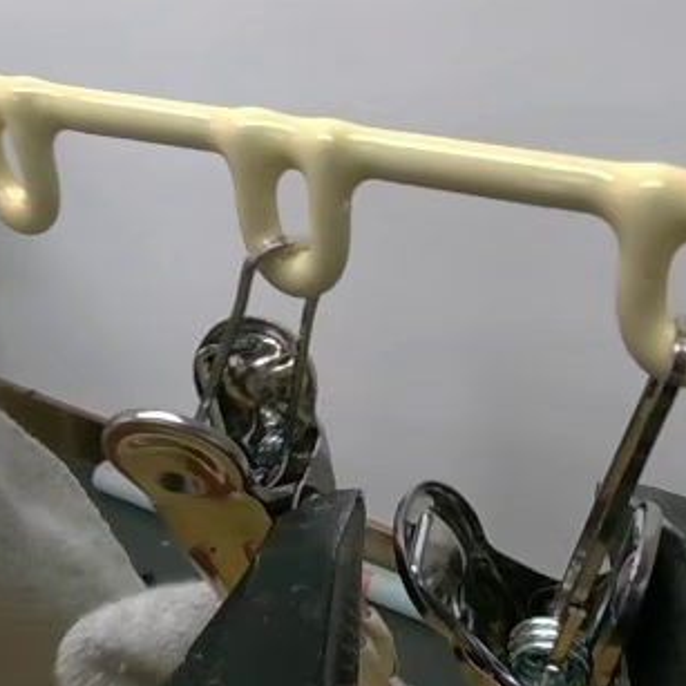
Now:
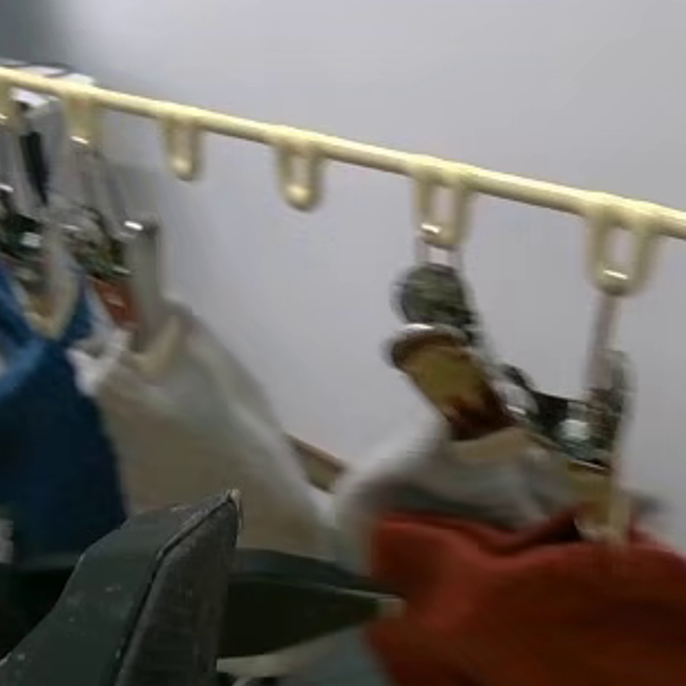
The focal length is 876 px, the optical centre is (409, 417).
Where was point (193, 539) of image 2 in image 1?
on the gripper
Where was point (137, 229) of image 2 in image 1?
moved
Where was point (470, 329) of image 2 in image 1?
moved
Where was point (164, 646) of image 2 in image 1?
on the gripper
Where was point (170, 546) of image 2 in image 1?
on the gripper
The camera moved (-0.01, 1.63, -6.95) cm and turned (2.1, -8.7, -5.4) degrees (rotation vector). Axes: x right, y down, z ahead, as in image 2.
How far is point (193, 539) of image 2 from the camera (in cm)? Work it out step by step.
In image 1: it moves with the camera, so can't triangulate
Depth by eye ~ 8.8 cm
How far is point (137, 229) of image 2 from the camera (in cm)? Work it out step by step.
In image 1: it moved, so can't triangulate
Depth by eye ~ 24.6 cm
